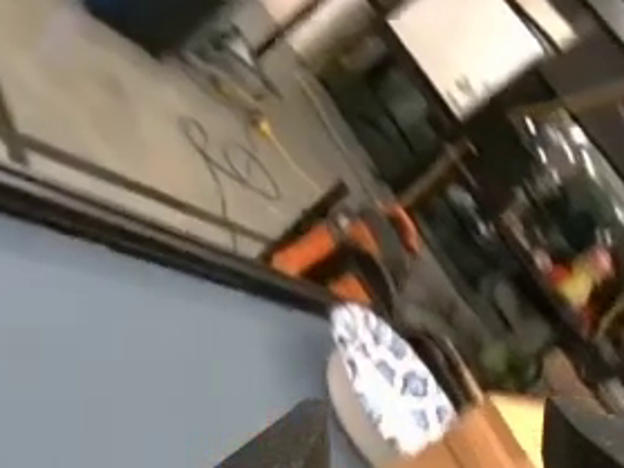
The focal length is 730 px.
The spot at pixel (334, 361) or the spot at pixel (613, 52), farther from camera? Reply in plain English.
Between the spot at pixel (334, 361) and the spot at pixel (613, 52), the more distant from the lens is the spot at pixel (613, 52).
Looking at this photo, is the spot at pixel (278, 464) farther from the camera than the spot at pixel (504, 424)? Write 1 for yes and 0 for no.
0
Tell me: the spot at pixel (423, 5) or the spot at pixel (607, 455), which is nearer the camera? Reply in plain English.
Between the spot at pixel (423, 5) and the spot at pixel (607, 455), the one closer to the camera is the spot at pixel (607, 455).
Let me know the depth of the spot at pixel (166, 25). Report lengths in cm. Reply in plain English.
The depth at the spot at pixel (166, 25) is 331.2cm.
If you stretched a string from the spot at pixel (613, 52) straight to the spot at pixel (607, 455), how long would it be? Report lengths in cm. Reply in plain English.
Between the spot at pixel (613, 52) and the spot at pixel (607, 455), the distance is 409.8cm.
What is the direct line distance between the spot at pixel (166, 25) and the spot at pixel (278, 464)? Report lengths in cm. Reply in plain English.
The spot at pixel (166, 25) and the spot at pixel (278, 464) sit about 341.7cm from each other.
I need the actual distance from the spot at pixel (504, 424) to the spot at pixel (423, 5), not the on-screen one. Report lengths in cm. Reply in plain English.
Going straight from the spot at pixel (504, 424) to the spot at pixel (423, 5) covers 383.2cm.
